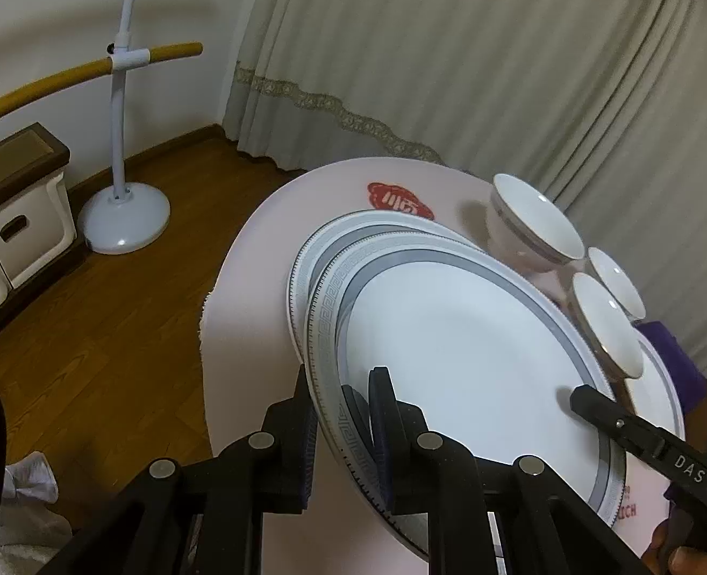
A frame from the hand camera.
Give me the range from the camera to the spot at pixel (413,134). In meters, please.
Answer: 1.33
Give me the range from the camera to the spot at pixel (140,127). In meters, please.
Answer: 1.17
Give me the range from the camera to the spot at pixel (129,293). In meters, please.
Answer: 0.95
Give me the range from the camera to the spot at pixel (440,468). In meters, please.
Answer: 0.06
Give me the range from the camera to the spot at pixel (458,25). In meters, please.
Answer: 0.95
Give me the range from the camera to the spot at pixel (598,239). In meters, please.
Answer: 1.10
